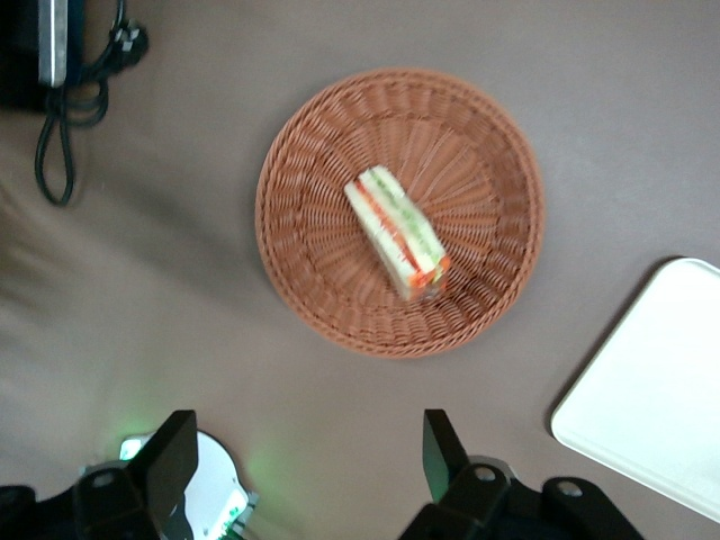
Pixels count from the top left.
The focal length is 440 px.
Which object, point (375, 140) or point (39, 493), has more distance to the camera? Point (39, 493)
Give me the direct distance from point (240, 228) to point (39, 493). 20.4 inches
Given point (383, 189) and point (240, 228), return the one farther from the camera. Point (240, 228)
